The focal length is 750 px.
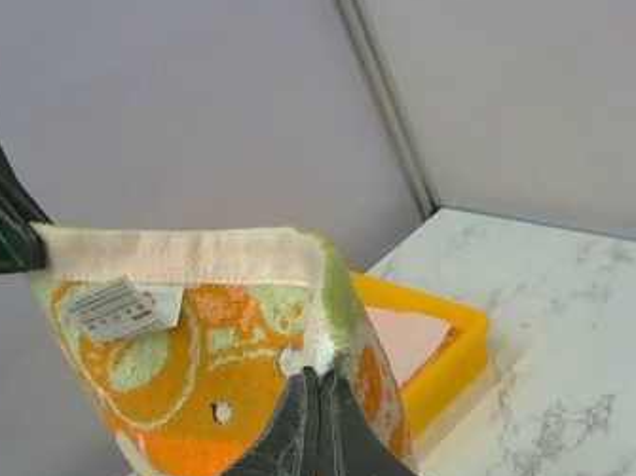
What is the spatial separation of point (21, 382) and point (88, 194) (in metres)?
0.235

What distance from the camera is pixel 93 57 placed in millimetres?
860

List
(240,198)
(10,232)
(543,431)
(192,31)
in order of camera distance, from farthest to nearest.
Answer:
(240,198) → (192,31) → (543,431) → (10,232)

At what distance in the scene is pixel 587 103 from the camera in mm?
821

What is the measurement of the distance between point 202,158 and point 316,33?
0.769 feet

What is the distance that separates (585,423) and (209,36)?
62.4 centimetres

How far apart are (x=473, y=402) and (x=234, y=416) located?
0.541m

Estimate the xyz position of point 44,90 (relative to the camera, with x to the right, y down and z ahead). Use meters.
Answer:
(-0.302, -0.163, 0.835)

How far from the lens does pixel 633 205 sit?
85.4 cm

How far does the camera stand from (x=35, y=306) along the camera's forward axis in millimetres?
864

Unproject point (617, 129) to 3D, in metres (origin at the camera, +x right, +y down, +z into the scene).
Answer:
(0.327, -0.117, 0.811)

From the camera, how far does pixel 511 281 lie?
890 millimetres

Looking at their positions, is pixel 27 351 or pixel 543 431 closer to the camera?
pixel 543 431

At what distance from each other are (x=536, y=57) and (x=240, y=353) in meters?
0.700

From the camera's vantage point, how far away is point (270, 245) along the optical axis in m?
0.232

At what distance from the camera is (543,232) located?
953 mm

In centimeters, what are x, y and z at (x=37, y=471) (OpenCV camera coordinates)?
(-34.3, 28.5, 89.1)

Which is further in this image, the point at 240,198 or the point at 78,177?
the point at 240,198

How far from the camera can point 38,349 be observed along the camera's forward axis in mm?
873

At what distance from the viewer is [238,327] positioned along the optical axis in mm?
242

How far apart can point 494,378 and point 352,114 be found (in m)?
0.464

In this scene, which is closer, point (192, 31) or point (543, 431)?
point (543, 431)

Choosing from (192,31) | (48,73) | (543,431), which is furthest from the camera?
(192,31)
